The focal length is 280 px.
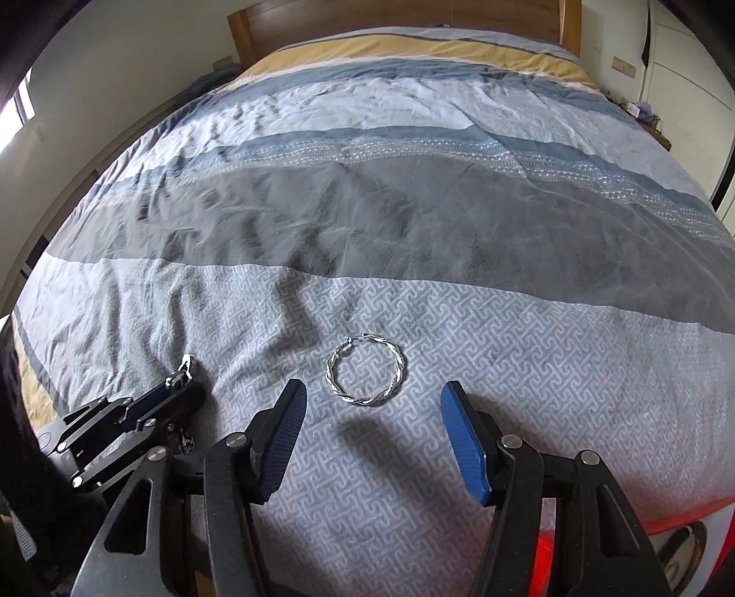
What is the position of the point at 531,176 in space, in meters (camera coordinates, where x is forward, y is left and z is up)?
(0.213, -0.147, 0.128)

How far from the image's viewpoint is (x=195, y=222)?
0.233 meters

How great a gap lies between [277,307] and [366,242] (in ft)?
0.235

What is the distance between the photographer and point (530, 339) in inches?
5.20

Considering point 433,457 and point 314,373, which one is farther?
point 314,373

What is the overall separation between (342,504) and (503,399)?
3.52 inches

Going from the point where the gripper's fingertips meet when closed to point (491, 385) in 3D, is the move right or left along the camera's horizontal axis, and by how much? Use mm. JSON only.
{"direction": "right", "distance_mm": 55}

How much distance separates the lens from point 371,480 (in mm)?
111

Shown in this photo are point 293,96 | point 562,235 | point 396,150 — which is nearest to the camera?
point 562,235

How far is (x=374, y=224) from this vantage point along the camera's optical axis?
19.4 centimetres

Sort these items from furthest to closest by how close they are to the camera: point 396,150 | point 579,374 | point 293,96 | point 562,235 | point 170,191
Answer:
point 293,96 > point 170,191 > point 396,150 > point 562,235 > point 579,374

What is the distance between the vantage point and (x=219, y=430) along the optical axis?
0.435 ft

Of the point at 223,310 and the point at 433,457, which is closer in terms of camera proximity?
the point at 433,457

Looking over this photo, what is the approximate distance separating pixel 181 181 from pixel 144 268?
19.2cm

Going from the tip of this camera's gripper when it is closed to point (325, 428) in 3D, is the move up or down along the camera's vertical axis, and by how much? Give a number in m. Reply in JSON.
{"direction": "down", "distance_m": 0.019}

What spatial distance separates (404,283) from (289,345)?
75 millimetres

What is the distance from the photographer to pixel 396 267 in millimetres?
170

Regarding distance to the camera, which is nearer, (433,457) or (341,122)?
(433,457)

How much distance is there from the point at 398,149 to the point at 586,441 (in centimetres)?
29.2

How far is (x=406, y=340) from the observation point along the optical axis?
14.5 centimetres

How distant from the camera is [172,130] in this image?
63.7 centimetres

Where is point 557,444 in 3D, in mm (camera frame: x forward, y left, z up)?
(102, -86, -62)

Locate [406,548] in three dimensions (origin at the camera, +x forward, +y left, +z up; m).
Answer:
(0.091, -0.014, -0.103)

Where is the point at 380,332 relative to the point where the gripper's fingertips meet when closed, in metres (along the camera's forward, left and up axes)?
(0.020, -0.002, 0.026)

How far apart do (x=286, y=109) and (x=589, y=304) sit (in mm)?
568

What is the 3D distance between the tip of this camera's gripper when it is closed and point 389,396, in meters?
0.007

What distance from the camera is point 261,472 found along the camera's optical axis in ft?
0.206
